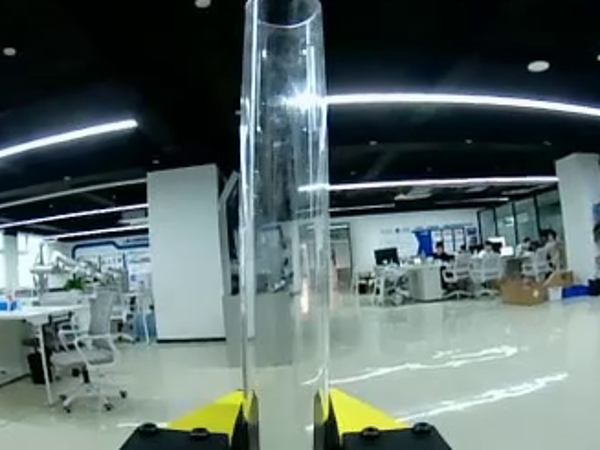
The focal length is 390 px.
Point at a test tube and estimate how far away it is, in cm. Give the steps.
Position in the image: (281, 111)
Endpoints: (243, 321), (327, 321)
Size in pixels = 327 - 243 = 84 px
True size ~ 2.1 cm
Distance = focal length * true size / size in pixels = 390 * 2.1 / 84 = 9.8 cm
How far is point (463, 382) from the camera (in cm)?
259.2
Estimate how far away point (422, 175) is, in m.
5.21
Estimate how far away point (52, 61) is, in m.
2.32
